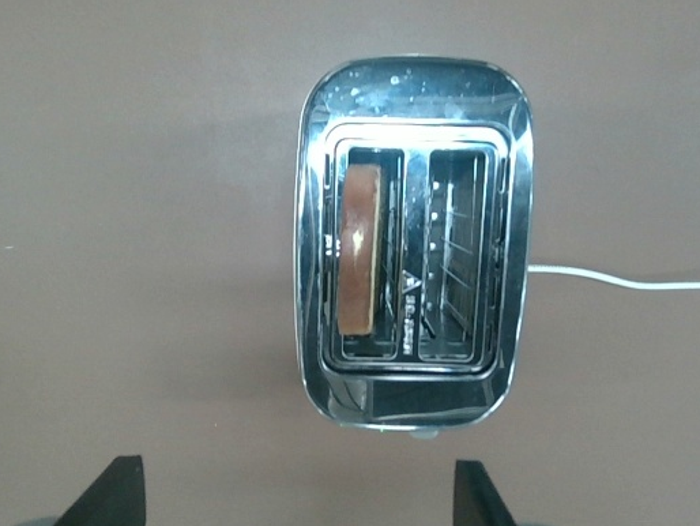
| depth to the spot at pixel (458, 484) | 14.8 centimeters |
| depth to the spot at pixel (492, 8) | 50.0 centimeters |
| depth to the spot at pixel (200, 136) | 51.3 centimeters |
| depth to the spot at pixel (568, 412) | 55.7 centimeters |
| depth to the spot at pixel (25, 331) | 53.8 centimeters |
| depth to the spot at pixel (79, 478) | 56.2 centimeters |
